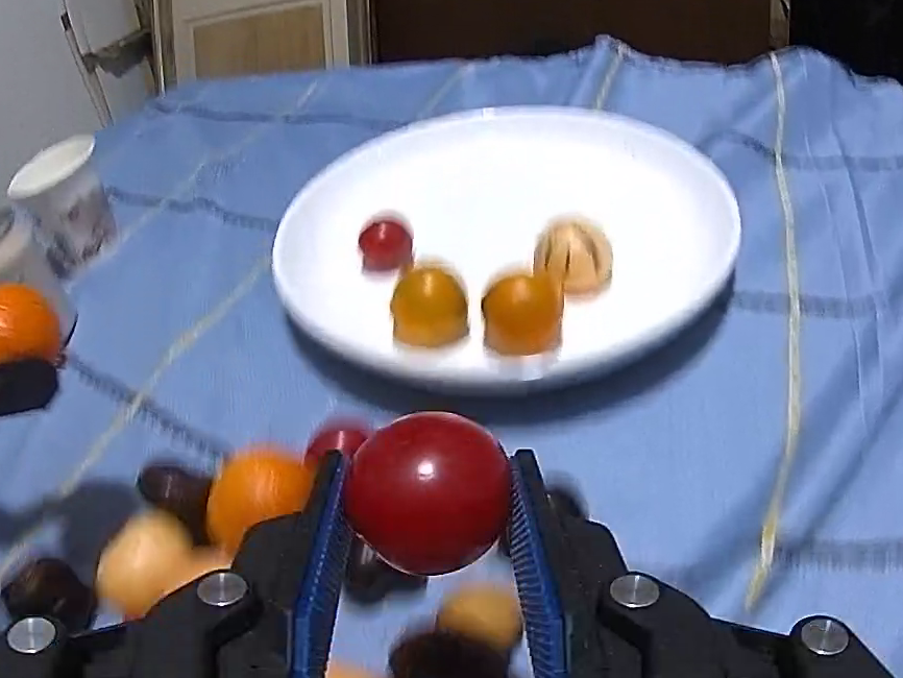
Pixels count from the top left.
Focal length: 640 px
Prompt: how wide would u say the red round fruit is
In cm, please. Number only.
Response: 2.8

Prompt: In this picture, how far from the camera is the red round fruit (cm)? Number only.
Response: 10.3

